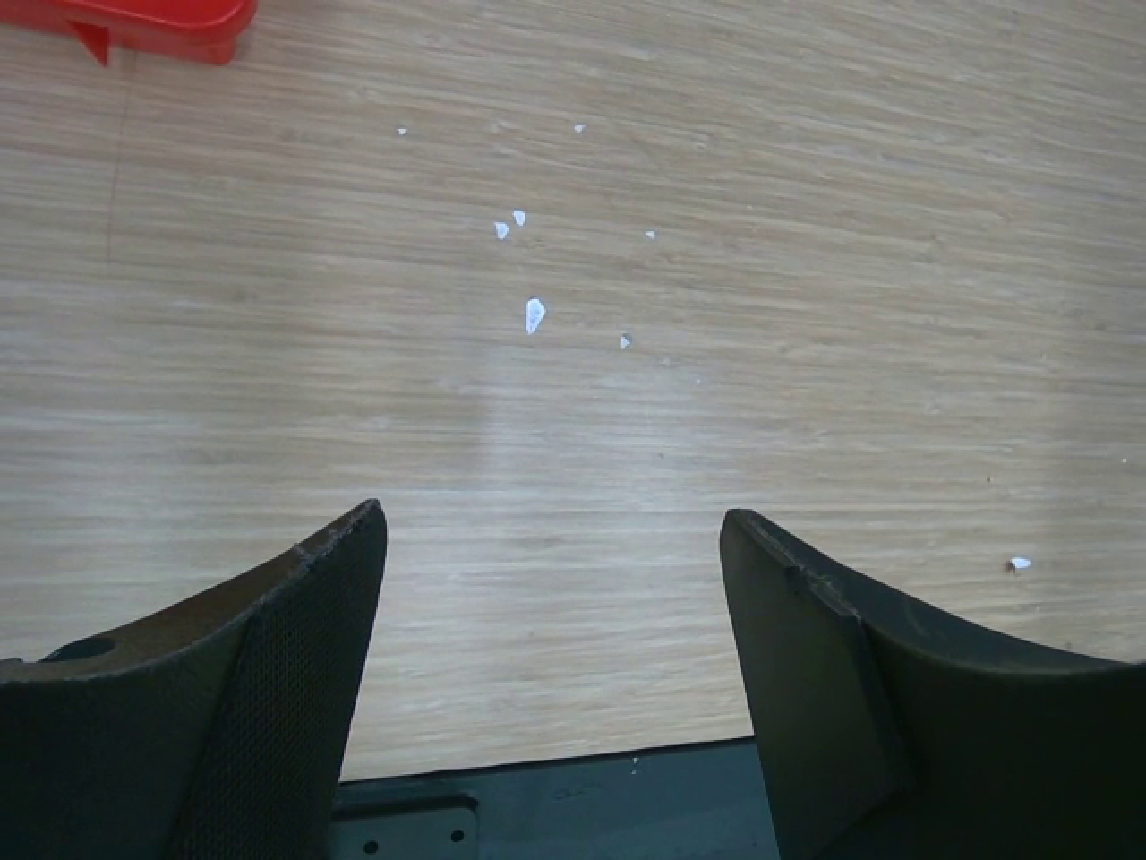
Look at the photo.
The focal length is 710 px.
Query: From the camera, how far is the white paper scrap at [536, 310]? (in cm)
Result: 33.0 centimetres
